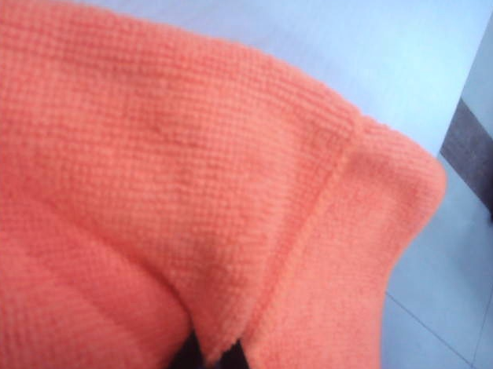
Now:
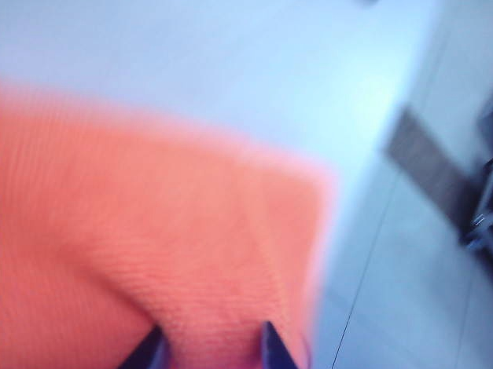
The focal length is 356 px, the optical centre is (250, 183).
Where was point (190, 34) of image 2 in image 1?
out of view
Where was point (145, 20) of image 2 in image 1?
out of view
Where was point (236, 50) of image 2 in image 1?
out of view
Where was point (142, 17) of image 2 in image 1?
out of view
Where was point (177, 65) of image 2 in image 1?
out of view
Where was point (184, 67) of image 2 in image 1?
out of view
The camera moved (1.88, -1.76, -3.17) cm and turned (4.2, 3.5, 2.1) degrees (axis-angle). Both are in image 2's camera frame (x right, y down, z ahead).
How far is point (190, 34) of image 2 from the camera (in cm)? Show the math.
In image 1: out of view, so can't triangulate
Depth by eye ≈ 16.3 cm
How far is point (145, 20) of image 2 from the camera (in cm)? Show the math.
In image 1: out of view, so can't triangulate
Depth by eye ≈ 15.2 cm
